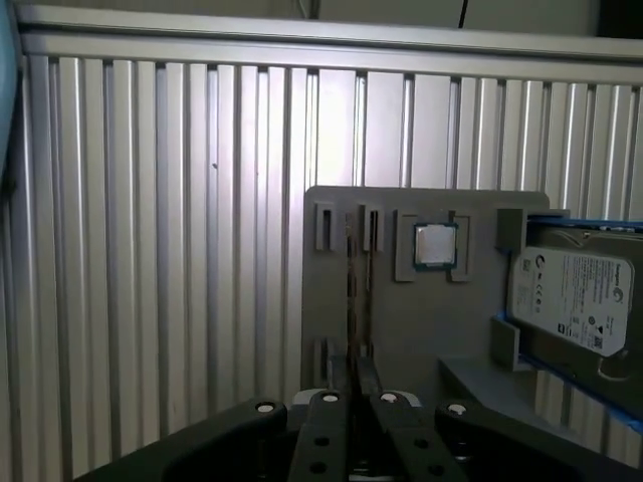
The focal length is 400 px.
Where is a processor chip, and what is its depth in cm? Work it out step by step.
Position in the image: (435, 245)
Edges: (435, 224), (435, 266)
Size in pixels = 266 - 224 = 42 px
Real size: about 3.3 cm
Distance = focal length * real size / size in pixels = 400 * 3.3 / 42 = 31.4 cm
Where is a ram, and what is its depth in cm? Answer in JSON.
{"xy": [350, 296], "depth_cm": 32.0}
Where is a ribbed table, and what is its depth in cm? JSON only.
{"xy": [151, 261], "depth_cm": 31.5}
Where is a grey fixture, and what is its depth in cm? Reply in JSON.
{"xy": [423, 331], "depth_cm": 32.8}
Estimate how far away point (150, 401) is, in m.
0.325
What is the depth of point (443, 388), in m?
0.334
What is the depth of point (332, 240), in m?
0.312
